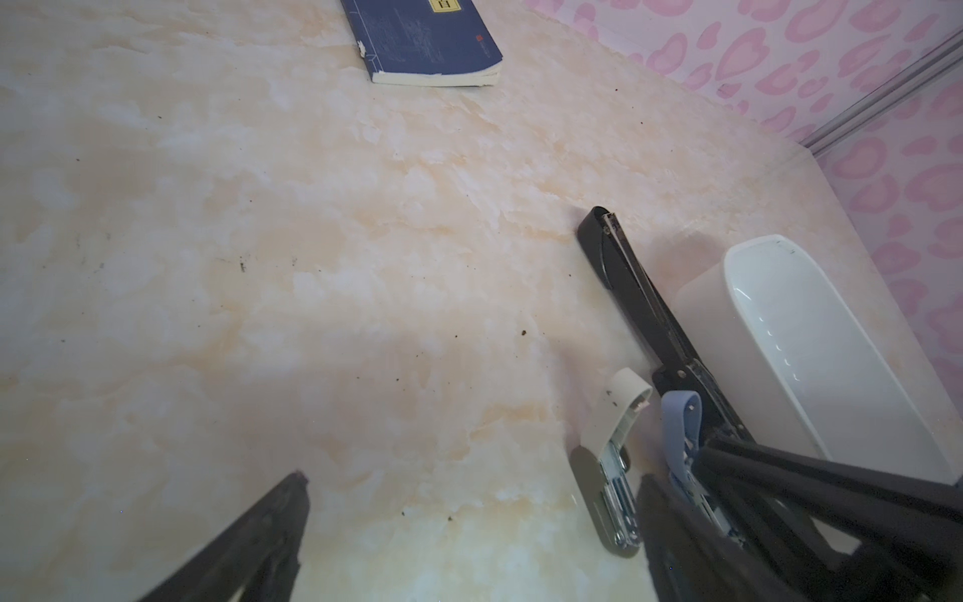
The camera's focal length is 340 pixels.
Question: If we only count the gripper's forward direction, how far is the blue book @ (426, 42) from the fingertips? Answer in mm.
Answer: 322 millimeters.

Question: What's the left-right separation from the fingertips to the blue book @ (426, 42)? Answer in mm.
Answer: Roughly 35 millimeters left.

Question: Homework: given the wrist camera view, must the robot's hand move up or down to point directly at the blue book @ (426, 42)?
Answer: Up, in its own frame.

